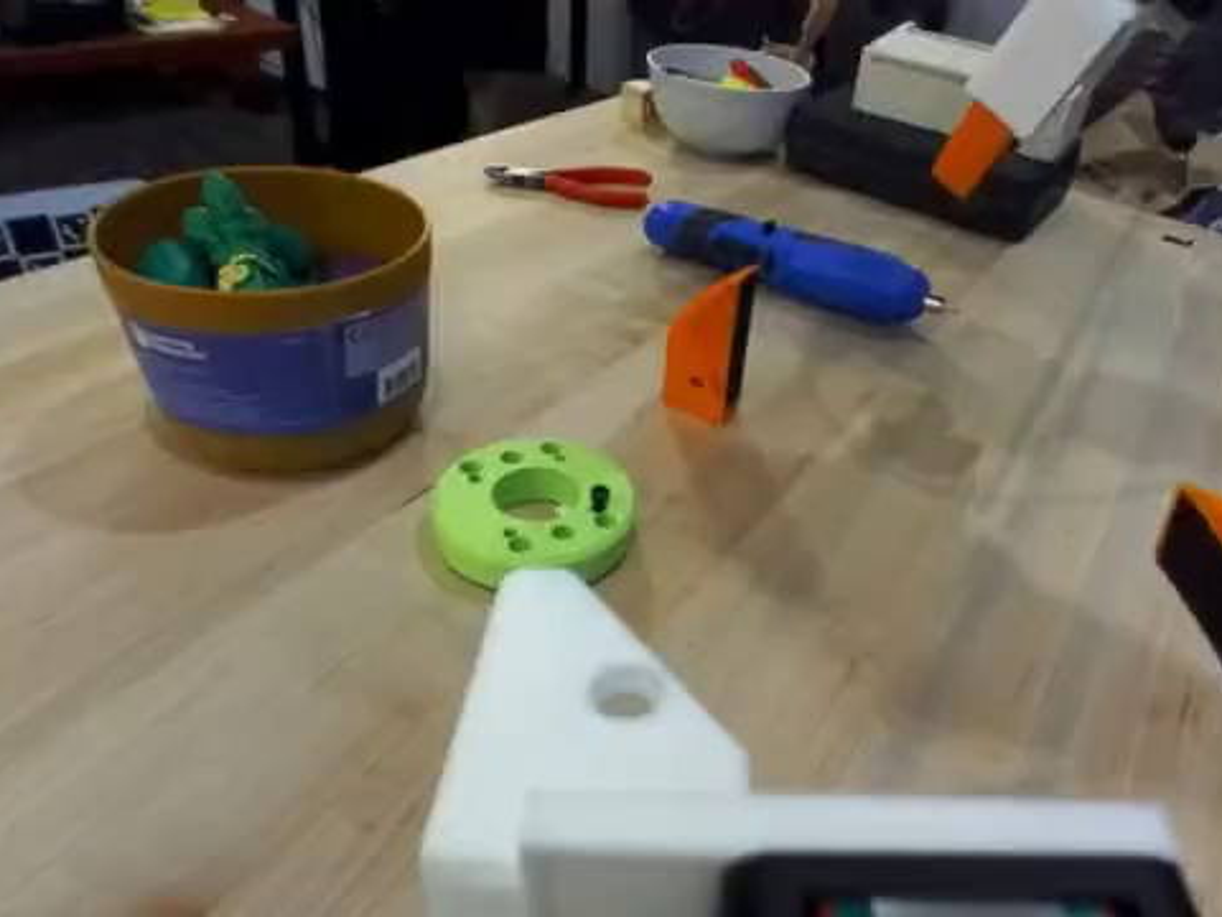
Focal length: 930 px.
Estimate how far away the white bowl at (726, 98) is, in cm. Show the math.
Real size ≈ 13.0 cm
Edges: (653, 100), (798, 100)
Size in the image = 798 − 653 = 145 px
Distance = focal length × real size / size in the image = 930 × 13.0 / 145 = 83.4 cm
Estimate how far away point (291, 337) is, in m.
0.377
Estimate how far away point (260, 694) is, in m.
0.331
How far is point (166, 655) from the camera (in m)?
0.339
